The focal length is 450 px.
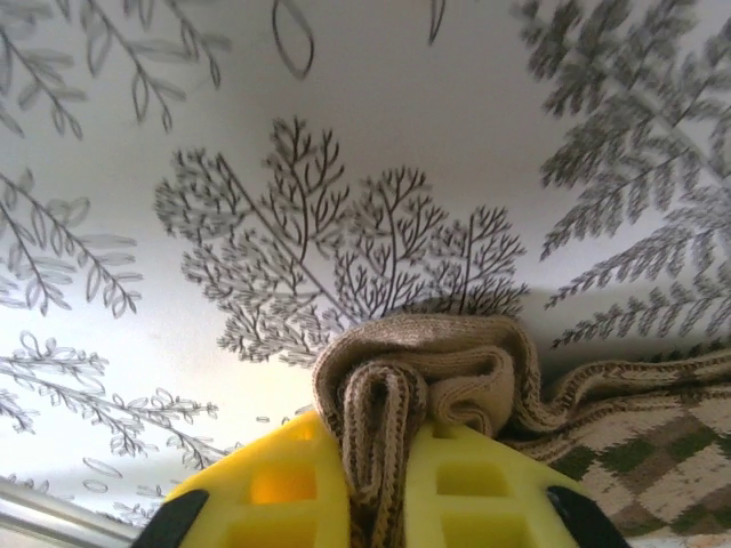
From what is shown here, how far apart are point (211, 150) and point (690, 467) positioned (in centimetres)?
12.8

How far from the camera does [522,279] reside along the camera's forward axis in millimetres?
82

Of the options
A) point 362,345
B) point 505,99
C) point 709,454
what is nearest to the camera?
point 505,99

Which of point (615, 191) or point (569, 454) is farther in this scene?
point (569, 454)

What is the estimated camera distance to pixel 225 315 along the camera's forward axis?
0.085 m

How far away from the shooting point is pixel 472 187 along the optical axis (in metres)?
0.070

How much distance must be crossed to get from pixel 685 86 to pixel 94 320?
0.105 metres

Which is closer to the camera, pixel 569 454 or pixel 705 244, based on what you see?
pixel 705 244

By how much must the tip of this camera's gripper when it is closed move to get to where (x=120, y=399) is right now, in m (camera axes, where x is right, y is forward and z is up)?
(-0.058, 0.006, 0.006)

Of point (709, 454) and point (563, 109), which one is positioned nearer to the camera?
point (563, 109)

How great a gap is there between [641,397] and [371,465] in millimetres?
63

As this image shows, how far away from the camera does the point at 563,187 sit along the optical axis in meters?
0.070

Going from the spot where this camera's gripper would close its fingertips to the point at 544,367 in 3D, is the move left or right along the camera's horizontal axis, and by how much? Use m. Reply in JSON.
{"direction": "right", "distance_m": 0.037}

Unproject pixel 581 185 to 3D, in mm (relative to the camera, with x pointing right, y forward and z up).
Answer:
(34, 70, 14)

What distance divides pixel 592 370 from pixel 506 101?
0.063 metres

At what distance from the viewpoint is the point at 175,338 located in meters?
0.089

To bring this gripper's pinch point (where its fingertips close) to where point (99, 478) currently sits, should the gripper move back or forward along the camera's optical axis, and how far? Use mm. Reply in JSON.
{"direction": "forward", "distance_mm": 29}

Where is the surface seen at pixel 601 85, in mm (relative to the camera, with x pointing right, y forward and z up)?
(32, 61, 26)

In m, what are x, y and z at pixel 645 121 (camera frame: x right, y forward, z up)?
(0.040, 0.064, 0.022)

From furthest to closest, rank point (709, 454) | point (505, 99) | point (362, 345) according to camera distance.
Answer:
point (709, 454), point (362, 345), point (505, 99)

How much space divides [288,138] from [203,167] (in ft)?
0.045

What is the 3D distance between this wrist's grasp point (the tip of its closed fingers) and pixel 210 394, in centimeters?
3.9

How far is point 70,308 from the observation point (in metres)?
0.082

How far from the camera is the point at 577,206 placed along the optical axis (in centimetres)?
7.3

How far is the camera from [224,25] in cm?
5.4

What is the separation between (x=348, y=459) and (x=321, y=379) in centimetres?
1.6

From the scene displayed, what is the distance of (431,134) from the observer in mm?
64
